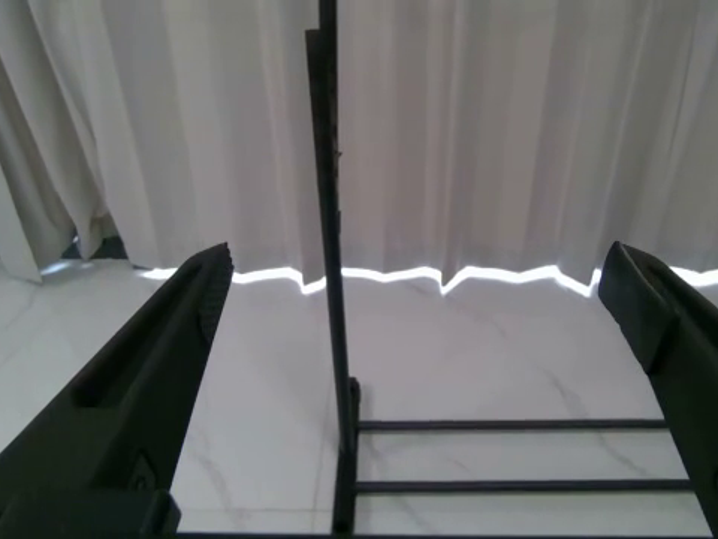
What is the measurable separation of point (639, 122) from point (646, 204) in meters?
0.247

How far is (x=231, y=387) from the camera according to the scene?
1105 millimetres

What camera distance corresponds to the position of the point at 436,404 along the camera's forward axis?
1053 mm

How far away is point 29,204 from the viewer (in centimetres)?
144.7

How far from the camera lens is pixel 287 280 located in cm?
146.9

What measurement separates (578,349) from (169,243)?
1.219m

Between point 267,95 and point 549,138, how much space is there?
2.520ft

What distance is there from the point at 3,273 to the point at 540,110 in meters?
1.654

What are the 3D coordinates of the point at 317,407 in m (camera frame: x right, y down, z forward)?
(-0.086, 0.299, 1.049)

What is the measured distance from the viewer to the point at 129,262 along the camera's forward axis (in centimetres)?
158.1

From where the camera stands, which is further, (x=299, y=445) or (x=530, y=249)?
(x=530, y=249)

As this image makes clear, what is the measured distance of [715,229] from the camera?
1.425 metres

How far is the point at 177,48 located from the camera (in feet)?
4.112

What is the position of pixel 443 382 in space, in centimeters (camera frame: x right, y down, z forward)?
(19.6, 26.1, 111.0)

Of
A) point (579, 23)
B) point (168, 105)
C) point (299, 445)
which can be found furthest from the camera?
point (168, 105)

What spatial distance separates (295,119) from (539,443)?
990mm

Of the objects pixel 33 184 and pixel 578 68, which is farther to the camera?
pixel 33 184

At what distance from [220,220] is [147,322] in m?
1.367

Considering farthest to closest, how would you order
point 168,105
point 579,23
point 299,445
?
point 168,105 → point 579,23 → point 299,445

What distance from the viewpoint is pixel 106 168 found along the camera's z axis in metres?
1.407

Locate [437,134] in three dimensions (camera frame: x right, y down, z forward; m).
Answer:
(0.216, -0.367, 1.314)

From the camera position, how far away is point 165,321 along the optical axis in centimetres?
18.5
